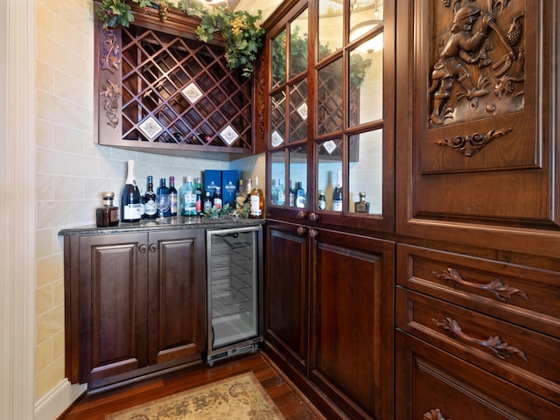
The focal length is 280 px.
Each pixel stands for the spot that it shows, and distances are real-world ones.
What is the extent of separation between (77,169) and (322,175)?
4.66 ft

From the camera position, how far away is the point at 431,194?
913mm

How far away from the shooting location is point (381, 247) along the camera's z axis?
1089 mm

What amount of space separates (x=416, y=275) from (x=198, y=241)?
1.30m

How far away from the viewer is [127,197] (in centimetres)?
186

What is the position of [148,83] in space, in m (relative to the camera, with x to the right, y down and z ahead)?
(-0.88, -0.85, 1.85)

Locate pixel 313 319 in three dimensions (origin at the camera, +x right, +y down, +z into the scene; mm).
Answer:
(181, 590, 1486)

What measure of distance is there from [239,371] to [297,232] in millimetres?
1020

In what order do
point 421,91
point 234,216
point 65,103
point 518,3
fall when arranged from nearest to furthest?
point 518,3
point 421,91
point 65,103
point 234,216

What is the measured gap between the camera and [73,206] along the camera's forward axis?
1.59 meters

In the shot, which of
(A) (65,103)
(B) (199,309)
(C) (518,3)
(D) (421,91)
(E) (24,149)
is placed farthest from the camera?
(B) (199,309)

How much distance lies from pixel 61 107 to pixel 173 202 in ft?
3.05

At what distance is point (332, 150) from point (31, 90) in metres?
1.43

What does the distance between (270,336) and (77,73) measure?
2.01 meters

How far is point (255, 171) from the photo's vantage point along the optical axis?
220 centimetres

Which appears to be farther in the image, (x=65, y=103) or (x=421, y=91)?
(x=65, y=103)

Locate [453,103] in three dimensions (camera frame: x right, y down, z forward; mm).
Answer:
(533, -326, 848)

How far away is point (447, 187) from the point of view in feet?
2.84

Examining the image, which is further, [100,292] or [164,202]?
[164,202]

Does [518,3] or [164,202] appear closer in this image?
[518,3]

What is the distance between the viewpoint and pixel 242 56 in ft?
6.58

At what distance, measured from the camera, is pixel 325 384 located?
55.1 inches

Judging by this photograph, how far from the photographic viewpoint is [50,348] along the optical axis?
1.41 meters
